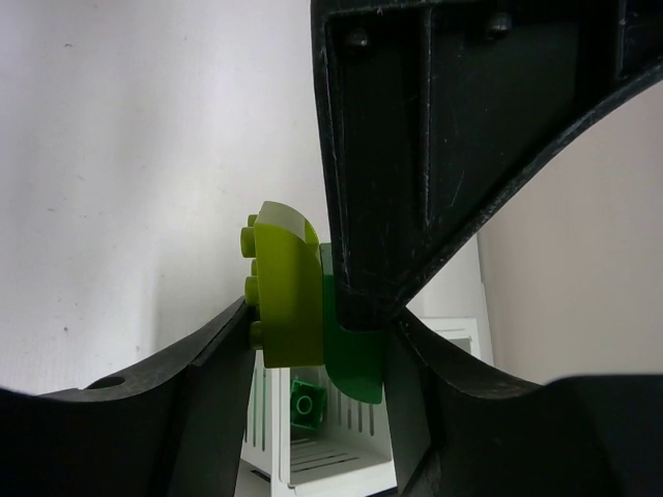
the yellow-green lego at (284,284) width, estimated: 2.4 centimeters.
the yellow-green lego at (284,284) estimated length: 5.2 centimeters.
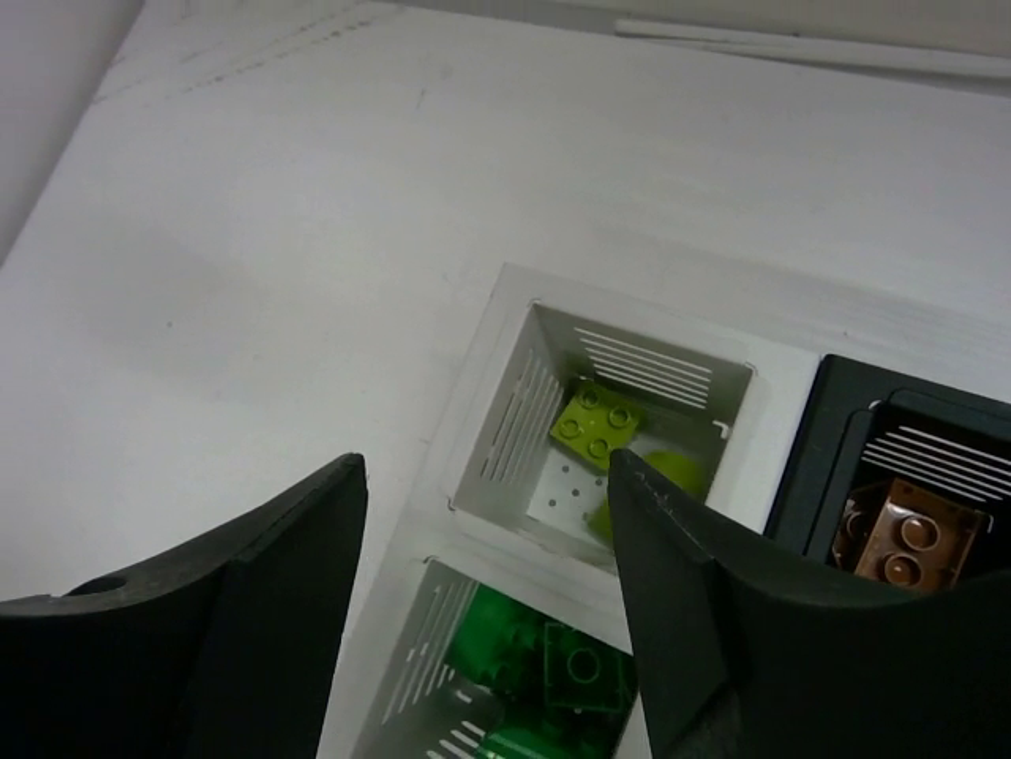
the lime-green lego at (597,422) width, estimated: 3.2 centimeters.
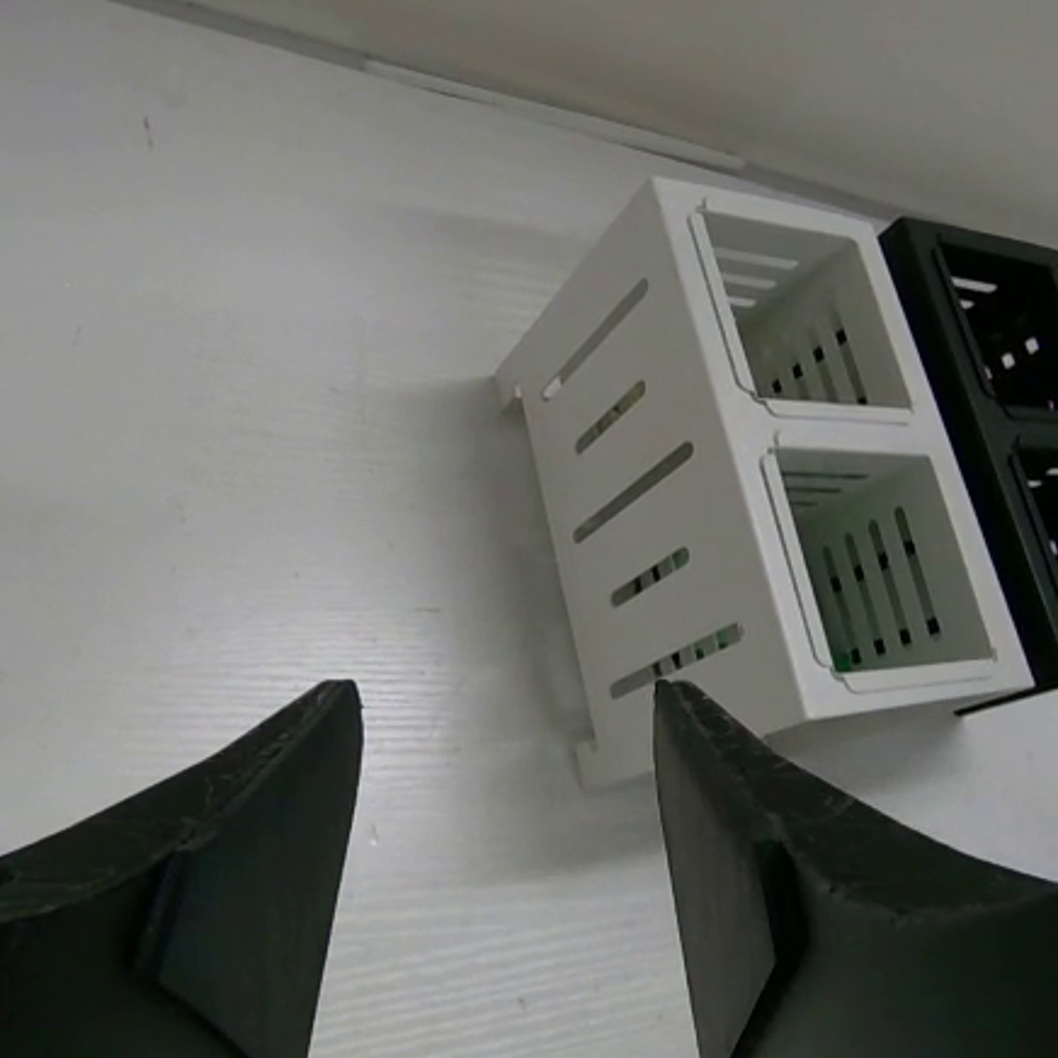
the white bin width, estimated: 14.9 centimeters.
